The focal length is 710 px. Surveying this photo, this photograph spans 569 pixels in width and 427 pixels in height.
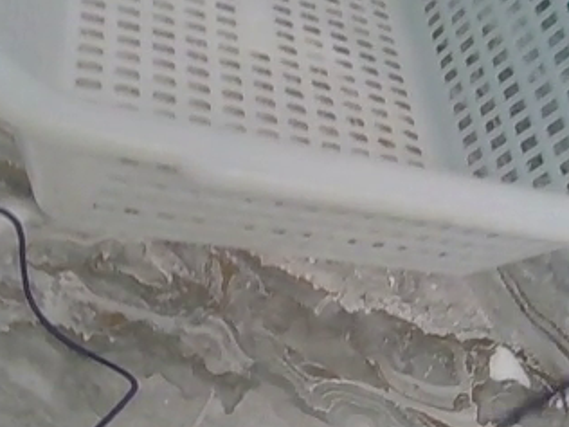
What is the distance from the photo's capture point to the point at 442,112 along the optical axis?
0.369 metres

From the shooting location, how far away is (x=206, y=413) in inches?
9.56

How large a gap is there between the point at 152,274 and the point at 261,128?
0.294 ft

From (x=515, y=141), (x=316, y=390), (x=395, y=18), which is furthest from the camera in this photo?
(x=395, y=18)

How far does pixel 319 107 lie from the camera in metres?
0.339

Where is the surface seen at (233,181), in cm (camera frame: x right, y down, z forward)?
(-1.2, -0.8, 16.9)

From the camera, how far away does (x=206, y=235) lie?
0.261 metres

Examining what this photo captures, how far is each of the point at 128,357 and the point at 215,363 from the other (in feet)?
0.104

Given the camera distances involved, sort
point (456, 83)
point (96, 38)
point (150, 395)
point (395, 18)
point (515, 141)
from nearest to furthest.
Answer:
1. point (150, 395)
2. point (96, 38)
3. point (515, 141)
4. point (456, 83)
5. point (395, 18)

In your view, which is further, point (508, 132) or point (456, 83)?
point (456, 83)

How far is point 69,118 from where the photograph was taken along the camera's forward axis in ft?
0.509

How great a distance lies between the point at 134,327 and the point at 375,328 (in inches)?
3.98

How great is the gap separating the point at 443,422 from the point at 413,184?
0.134m

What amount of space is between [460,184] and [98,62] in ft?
0.559

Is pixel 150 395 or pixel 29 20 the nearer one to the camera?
pixel 150 395

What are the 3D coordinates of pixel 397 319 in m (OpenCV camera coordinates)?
(0.048, 0.045, 0.299)

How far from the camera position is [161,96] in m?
0.304

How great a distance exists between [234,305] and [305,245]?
35 mm

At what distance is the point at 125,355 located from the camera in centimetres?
24.2

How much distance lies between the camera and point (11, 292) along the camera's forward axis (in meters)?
0.238

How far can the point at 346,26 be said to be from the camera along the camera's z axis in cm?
38.2

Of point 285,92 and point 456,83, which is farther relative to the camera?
point 456,83

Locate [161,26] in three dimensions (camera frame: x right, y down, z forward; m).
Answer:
(-0.056, -0.085, 0.324)
